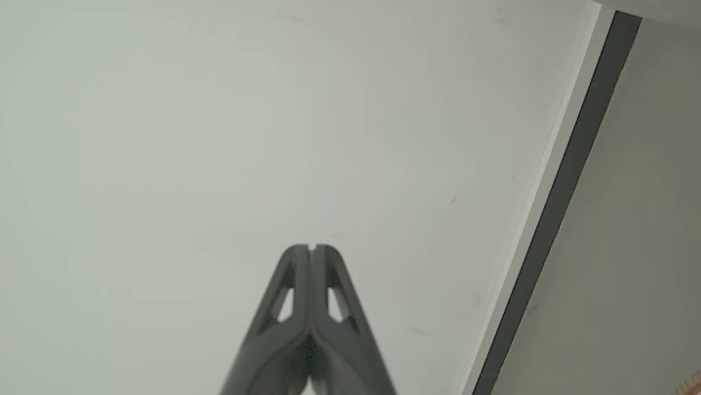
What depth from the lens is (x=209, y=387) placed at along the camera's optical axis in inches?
35.85

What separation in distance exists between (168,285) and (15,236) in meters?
0.250

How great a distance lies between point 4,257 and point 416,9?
2.429 ft

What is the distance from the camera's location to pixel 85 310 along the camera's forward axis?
0.794 m

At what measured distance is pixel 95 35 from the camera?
1.977 feet

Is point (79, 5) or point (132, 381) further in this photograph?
point (132, 381)

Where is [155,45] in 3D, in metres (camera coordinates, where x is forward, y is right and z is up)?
(0.619, -0.256, 0.200)

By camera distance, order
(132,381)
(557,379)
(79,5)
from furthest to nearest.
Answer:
(132,381) → (557,379) → (79,5)

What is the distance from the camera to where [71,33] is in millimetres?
598

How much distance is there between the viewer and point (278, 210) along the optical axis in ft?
2.464

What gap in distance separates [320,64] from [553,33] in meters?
0.323

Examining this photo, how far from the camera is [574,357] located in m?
0.768

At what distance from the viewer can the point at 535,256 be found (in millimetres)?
852

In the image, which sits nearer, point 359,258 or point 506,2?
point 506,2

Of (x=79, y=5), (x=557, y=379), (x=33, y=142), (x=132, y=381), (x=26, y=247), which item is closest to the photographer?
(x=79, y=5)

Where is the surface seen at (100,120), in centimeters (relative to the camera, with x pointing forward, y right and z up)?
(65.3, -35.2, 10.9)

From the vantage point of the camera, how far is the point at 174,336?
843 millimetres

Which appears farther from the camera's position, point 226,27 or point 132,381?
point 132,381

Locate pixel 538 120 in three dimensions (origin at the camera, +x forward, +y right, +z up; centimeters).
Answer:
(74.0, 28.0, 11.5)

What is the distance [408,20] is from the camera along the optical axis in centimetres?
65.0

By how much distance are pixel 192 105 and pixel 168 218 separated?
19.0 centimetres

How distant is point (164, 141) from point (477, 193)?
49.0 centimetres

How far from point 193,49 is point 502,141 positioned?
0.468 m
